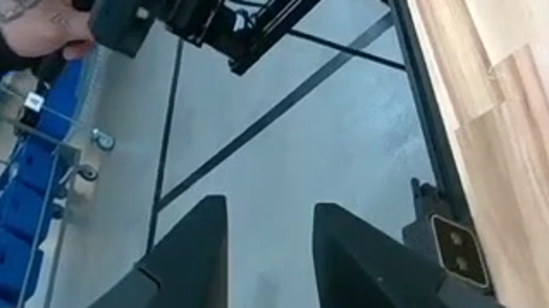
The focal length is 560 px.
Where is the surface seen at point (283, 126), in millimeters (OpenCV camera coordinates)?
(26, -103, 2056)

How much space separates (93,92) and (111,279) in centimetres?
184.2

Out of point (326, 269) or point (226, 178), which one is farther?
point (226, 178)

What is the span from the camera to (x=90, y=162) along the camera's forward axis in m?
3.685

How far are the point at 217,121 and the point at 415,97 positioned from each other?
2.057 m

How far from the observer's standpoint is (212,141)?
2481 mm

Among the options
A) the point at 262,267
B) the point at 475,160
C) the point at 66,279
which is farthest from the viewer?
the point at 66,279

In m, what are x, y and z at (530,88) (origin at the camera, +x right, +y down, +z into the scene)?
(0.183, -0.048, 0.417)

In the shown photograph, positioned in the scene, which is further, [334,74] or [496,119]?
[334,74]

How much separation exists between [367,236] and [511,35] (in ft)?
1.354

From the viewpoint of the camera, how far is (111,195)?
3.258 metres

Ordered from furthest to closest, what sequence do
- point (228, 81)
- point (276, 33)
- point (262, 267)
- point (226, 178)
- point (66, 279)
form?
point (66, 279), point (228, 81), point (226, 178), point (262, 267), point (276, 33)

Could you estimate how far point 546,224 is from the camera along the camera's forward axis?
1.206 feet

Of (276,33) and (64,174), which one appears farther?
(64,174)

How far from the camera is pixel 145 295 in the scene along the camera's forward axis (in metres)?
0.066

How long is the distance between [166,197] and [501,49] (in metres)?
2.296

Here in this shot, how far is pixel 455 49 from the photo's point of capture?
19.40 inches

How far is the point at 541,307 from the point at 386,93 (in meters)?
1.368

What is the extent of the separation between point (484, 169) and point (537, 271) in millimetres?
86

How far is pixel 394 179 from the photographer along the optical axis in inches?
59.09

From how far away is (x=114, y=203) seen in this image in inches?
124.00

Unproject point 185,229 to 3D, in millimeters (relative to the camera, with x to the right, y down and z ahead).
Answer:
(-14, 12, 88)

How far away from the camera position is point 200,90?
9.329 feet
